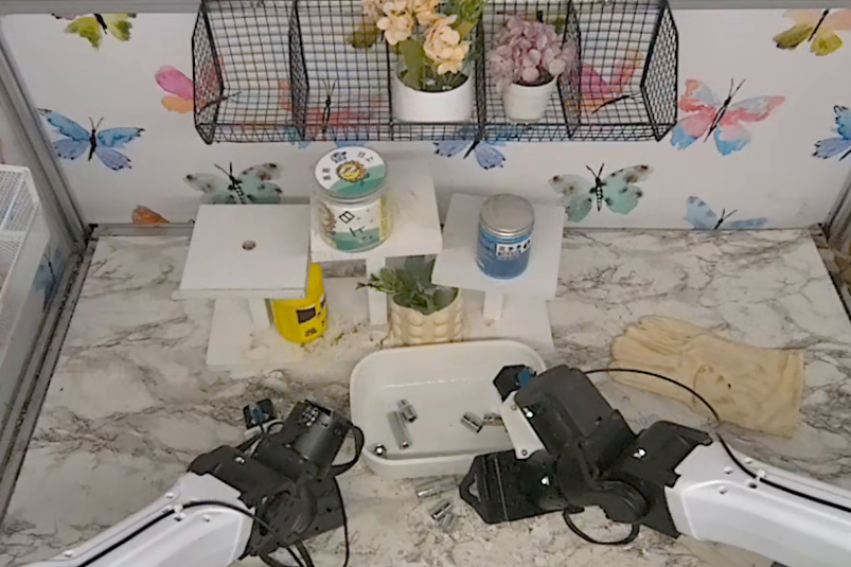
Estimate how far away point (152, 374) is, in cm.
107.2
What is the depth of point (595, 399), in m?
0.675
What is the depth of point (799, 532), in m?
0.525
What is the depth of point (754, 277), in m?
1.183
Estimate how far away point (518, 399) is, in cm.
70.6
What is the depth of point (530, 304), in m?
1.121
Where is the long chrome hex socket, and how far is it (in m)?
(402, 418), 1.009 m
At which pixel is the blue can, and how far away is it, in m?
(503, 228), 0.906 m
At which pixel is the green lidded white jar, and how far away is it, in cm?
(351, 181), 84.1 cm
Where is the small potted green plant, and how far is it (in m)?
(420, 313), 1.003 m
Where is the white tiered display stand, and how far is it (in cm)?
(242, 258), 99.1 cm
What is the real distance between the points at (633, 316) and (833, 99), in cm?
39.9
